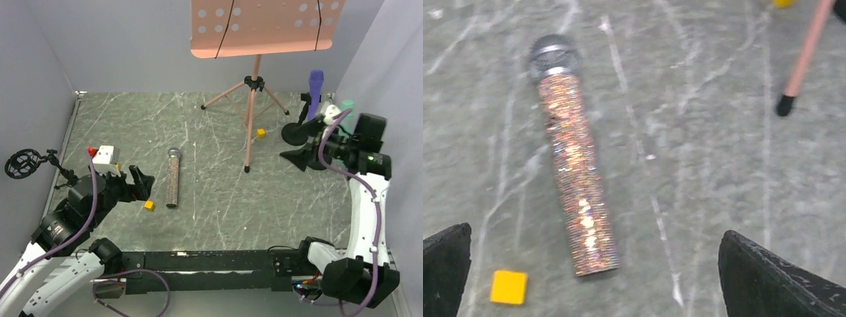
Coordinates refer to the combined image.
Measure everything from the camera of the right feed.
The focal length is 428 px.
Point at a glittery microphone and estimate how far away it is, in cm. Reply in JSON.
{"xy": [575, 170], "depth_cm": 37.6}
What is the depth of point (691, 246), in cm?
42.6
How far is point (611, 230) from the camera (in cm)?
37.6
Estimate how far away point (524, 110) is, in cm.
41.9
